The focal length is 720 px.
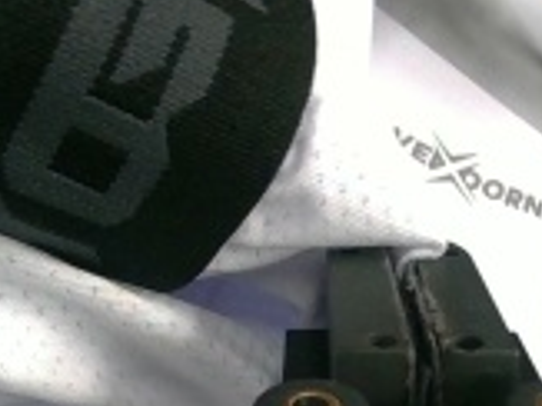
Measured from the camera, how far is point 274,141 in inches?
3.43

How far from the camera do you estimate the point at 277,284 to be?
114mm

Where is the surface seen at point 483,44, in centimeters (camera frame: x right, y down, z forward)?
(9.0, -6.6, 30.2)

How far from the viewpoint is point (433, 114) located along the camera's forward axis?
25.0cm

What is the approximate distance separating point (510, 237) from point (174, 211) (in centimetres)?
16.3

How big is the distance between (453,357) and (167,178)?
4.6cm

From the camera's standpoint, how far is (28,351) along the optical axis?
0.09 m

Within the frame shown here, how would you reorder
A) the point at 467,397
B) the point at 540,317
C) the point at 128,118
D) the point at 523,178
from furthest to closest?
the point at 523,178, the point at 540,317, the point at 128,118, the point at 467,397

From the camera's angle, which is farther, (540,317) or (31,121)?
(540,317)

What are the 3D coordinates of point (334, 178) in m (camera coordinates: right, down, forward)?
(0.009, -0.003, 0.100)

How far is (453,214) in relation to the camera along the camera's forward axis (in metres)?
0.23

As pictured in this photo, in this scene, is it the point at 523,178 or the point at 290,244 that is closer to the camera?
the point at 290,244

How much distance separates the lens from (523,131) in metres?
0.28

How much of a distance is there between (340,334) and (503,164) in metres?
0.19

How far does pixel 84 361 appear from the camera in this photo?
9.4 centimetres

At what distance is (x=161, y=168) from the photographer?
100 millimetres

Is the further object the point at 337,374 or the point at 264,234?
the point at 264,234

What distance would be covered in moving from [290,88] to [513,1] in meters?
0.29

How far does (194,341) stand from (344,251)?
0.03 m

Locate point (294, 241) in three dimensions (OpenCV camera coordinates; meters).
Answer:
(0.004, 0.006, 0.105)

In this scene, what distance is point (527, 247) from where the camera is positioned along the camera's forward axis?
239 millimetres

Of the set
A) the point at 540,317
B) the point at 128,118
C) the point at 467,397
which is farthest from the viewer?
the point at 540,317

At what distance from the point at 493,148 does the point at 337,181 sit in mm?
176
